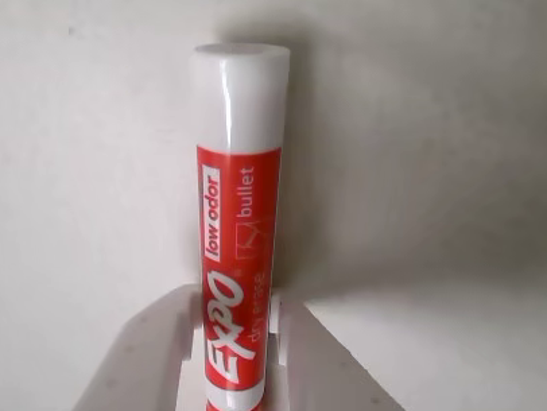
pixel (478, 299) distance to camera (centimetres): 13.4
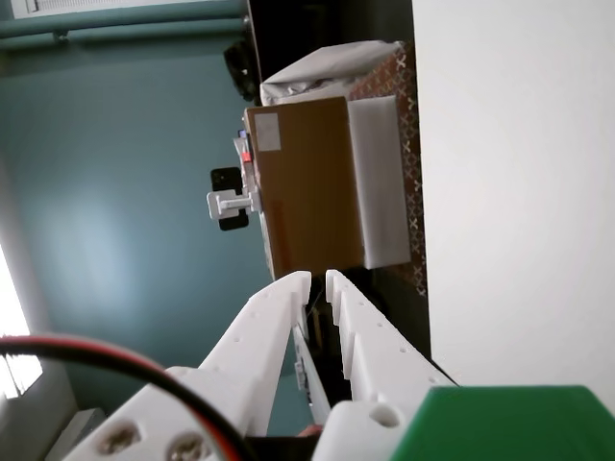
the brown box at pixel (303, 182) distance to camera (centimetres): 87.3
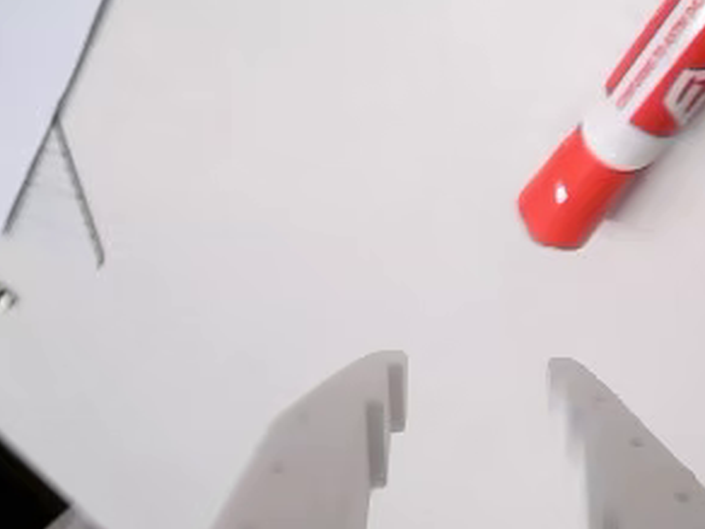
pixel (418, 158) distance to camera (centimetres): 20.9
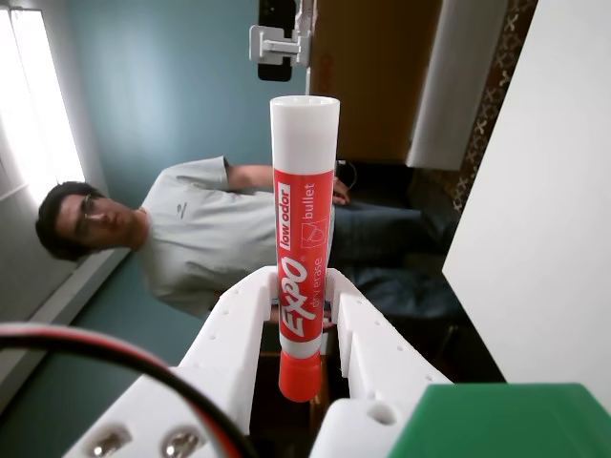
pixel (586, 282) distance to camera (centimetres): 26.0
